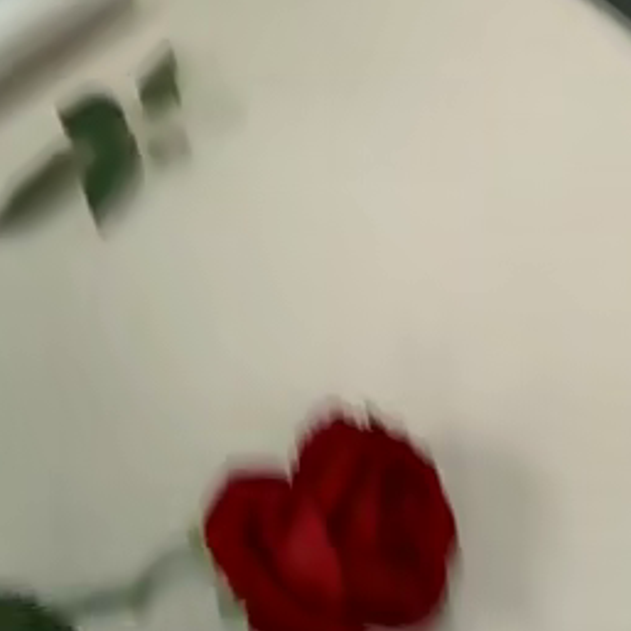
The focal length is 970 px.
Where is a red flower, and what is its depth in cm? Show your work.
Pixel: (335, 531)
Edges: (236, 600), (441, 484)
Size in pixels = √((441 − 236)² + (600 − 484)²) = 236 px
True size ≈ 8.6 cm
Distance = focal length × true size ÷ size in pixels = 970 × 8.6 ÷ 236 = 35.3 cm
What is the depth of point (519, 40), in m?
0.51
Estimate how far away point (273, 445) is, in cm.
43.2
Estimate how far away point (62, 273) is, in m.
0.53
